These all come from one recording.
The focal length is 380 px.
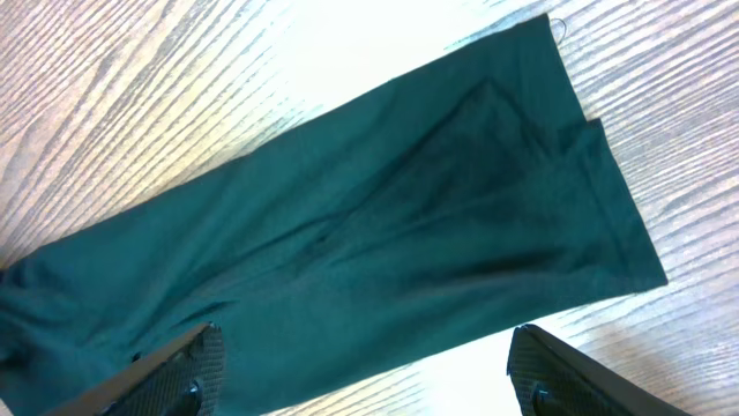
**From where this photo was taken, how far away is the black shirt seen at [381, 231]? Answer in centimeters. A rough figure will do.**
28 centimetres

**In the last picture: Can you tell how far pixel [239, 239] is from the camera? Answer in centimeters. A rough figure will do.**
30 centimetres

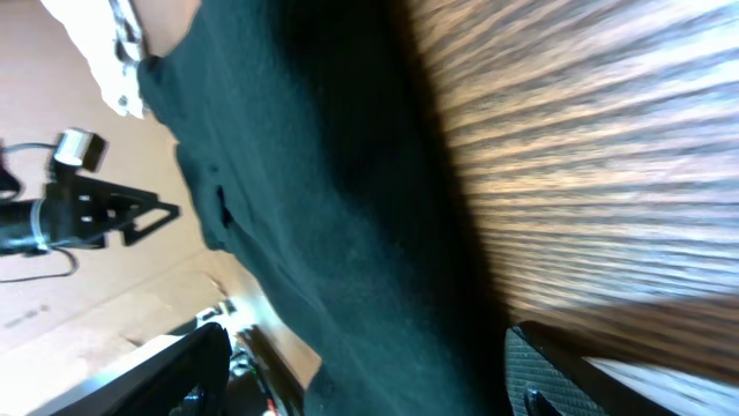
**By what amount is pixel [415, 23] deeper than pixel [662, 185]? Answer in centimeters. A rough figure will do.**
3 centimetres

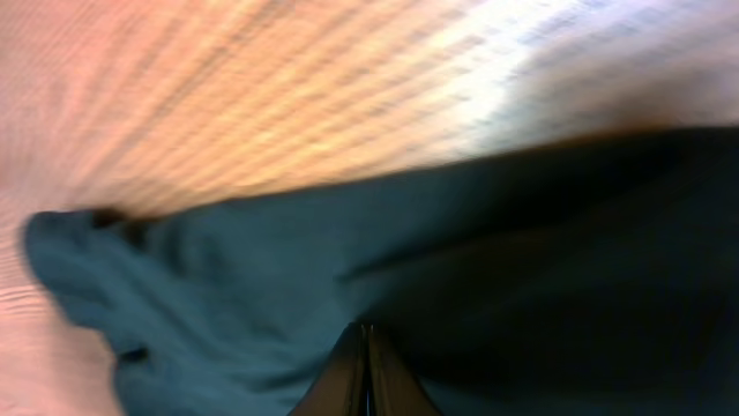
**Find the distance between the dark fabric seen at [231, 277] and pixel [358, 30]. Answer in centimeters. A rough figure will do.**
12 centimetres

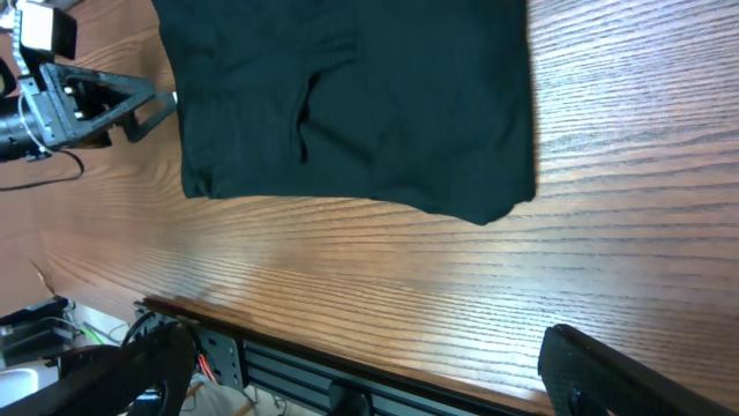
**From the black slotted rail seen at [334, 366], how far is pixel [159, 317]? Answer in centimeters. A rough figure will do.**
29 centimetres

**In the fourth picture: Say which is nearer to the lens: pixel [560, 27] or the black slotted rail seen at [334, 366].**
Pixel [560, 27]

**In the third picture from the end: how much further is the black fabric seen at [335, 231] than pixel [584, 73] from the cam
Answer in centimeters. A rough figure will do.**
4 centimetres

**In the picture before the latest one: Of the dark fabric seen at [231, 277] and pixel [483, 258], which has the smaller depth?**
Pixel [483, 258]

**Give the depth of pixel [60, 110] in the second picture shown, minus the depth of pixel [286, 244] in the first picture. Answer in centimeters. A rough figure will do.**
58 centimetres

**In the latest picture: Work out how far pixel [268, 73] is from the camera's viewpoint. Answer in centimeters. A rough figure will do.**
34 centimetres

